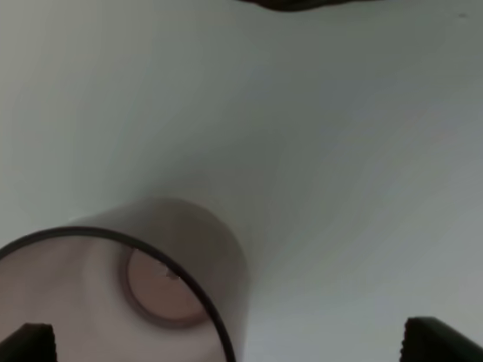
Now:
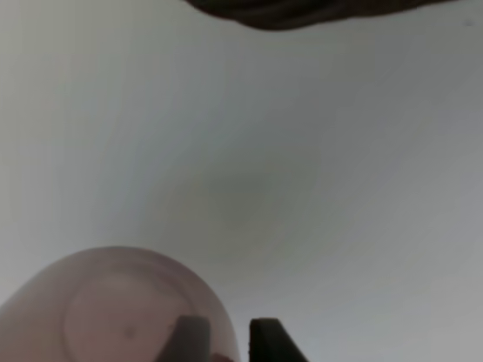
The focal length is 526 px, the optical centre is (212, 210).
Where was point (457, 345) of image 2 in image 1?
[451, 309]
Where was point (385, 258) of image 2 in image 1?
[386, 229]
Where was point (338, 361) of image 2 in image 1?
[341, 325]
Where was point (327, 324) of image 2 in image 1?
[331, 290]
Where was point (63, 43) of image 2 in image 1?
[92, 30]
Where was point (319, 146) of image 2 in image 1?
[326, 125]
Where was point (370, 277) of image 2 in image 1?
[371, 246]
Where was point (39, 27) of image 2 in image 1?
[70, 14]
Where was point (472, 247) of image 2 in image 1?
[466, 218]
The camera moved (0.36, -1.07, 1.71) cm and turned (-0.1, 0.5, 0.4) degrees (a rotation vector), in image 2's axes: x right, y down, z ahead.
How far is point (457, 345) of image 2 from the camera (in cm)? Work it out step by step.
Match in image 1: (451, 309)
Lens distortion: small
Corrected for the turn = (451, 309) rotated by (0.1, -0.5, -0.4) degrees = (446, 306)
Parallax in y = 306 - 345 = -39 px
Pixels from centre = 306 - 210 = 96 px
Depth = (focal length * move down - pixels from centre * move ahead) / parallax = (526 * (-1.07) - 96 * 1.71) / (-39) = (-562.82 - 164.16) / (-39) = -726.98 / (-39) = 18.6 cm
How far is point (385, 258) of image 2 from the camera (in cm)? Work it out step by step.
Match in image 1: (386, 229)
Lens distortion: small
Corrected for the turn = (386, 229) rotated by (0.1, -0.5, -0.4) degrees = (381, 227)
Parallax in y = 227 - 258 = -31 px
Pixels from centre = 227 - 210 = 17 px
Depth = (focal length * move down - pixels from centre * move ahead) / parallax = (526 * (-1.07) - 17 * 1.71) / (-31) = (-562.82 - 29.07) / (-31) = -591.89 / (-31) = 19.1 cm
